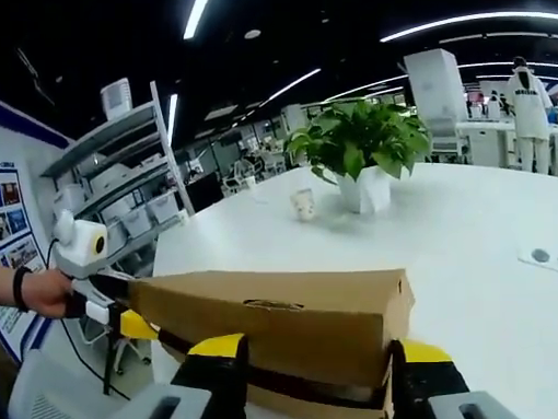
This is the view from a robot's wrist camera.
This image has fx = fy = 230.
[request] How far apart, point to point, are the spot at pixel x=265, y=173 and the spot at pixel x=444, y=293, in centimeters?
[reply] Around 537.9 cm, point to point.
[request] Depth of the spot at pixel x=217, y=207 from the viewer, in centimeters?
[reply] I'd say 140.4 cm.
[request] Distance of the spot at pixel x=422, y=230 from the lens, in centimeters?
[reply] I'd estimate 41.8 cm.
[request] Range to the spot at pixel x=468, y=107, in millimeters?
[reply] It's 3624 mm away.
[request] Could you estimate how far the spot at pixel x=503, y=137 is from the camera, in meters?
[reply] The camera is 1.780 m from the spot at pixel x=503, y=137.
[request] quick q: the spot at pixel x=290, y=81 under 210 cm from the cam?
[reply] No
